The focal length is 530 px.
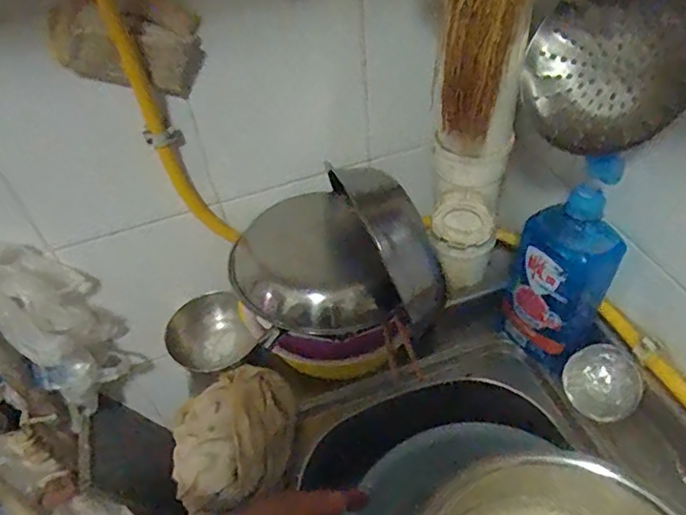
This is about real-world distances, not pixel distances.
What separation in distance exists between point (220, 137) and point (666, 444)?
1.950ft

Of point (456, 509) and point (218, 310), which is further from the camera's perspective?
point (218, 310)

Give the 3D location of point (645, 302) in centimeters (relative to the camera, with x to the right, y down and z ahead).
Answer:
(31.9, 4.8, 56.3)

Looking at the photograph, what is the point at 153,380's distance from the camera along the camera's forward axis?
832 millimetres

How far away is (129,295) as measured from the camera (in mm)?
707

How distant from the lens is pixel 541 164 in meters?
0.658

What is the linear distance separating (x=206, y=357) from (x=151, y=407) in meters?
0.232

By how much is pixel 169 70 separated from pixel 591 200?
442 mm

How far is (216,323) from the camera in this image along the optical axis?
0.711 m

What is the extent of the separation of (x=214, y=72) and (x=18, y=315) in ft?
1.137

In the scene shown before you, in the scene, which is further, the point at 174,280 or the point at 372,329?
the point at 174,280

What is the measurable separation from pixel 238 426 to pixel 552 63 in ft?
1.585

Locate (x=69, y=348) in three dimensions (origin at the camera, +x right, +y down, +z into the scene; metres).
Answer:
(-0.326, 0.108, 0.636)

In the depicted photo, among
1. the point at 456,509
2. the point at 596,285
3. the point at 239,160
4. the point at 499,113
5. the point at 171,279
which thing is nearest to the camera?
the point at 456,509

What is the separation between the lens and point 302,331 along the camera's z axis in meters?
0.567

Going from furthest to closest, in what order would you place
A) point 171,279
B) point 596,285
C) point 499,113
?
point 171,279 > point 596,285 > point 499,113

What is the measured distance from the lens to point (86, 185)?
61.7cm

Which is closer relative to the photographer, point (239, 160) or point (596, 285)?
point (596, 285)

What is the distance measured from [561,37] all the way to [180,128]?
399 mm

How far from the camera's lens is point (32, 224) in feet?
1.983

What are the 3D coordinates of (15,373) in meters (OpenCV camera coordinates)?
(-0.391, 0.138, 0.638)

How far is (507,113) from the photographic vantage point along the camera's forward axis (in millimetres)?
524

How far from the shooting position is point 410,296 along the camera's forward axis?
56.1cm
